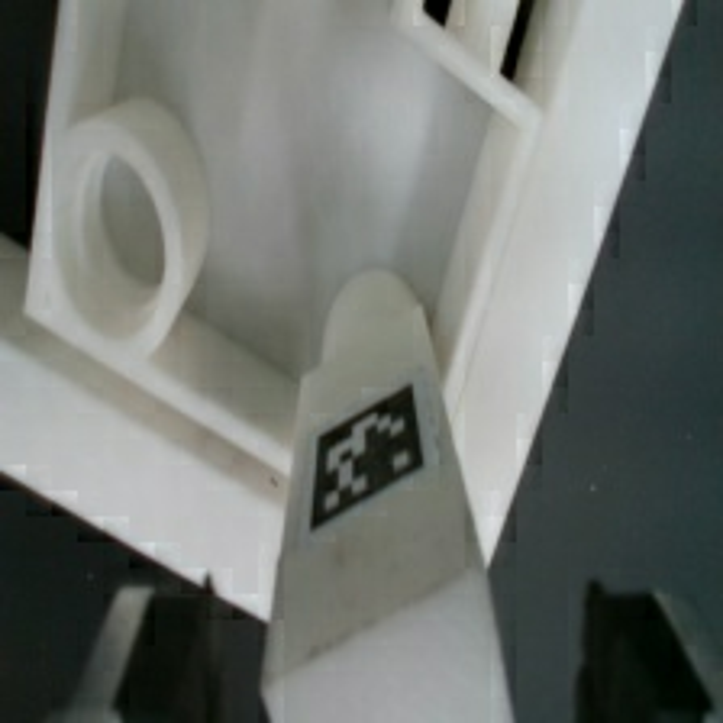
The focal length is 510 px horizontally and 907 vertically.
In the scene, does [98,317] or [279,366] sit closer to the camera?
[98,317]

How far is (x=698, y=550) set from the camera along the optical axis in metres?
0.179

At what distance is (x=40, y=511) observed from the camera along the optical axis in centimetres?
16.5

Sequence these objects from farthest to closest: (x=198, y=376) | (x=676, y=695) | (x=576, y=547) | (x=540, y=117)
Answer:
(x=576, y=547) > (x=198, y=376) > (x=540, y=117) > (x=676, y=695)

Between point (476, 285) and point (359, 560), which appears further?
point (476, 285)

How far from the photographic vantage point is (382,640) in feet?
0.226

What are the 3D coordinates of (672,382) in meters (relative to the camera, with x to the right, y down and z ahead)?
(0.098, 0.005, 0.164)

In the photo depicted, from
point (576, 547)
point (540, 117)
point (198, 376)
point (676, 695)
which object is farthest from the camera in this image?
point (576, 547)

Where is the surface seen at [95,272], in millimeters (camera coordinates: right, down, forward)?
(-70, -12, 131)

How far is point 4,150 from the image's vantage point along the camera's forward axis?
0.138 m

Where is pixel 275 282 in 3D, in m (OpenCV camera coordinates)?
(-0.027, -0.012, 0.149)

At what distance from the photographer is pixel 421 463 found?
87 millimetres

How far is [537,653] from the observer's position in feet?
0.607

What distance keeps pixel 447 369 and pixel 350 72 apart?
0.052 metres

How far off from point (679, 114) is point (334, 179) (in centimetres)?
9.9

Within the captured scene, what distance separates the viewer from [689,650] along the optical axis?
71 mm

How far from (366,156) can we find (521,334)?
5.0 centimetres

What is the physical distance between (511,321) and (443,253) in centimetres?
2.9

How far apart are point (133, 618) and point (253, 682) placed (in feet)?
0.376

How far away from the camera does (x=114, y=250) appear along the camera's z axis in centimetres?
14.2

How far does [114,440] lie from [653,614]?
4.82 inches

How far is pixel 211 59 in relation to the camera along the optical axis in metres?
0.135

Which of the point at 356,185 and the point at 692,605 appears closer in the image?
the point at 356,185
